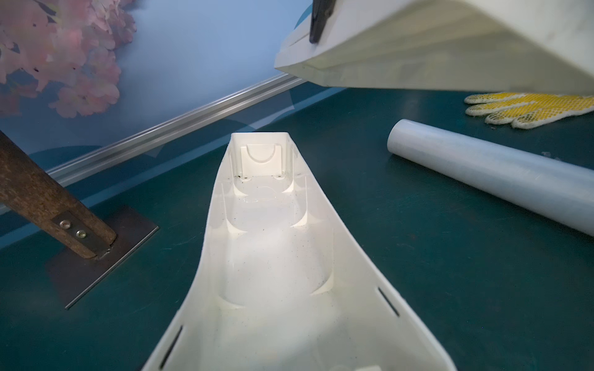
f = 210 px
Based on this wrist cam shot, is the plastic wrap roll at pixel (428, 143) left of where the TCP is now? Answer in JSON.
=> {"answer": false}
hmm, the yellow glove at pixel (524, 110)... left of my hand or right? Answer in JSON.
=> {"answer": "right"}
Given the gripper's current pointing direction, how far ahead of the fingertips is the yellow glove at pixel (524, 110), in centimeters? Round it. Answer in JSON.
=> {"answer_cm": 25}
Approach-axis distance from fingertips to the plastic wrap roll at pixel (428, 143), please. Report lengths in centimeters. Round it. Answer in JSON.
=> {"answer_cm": 20}
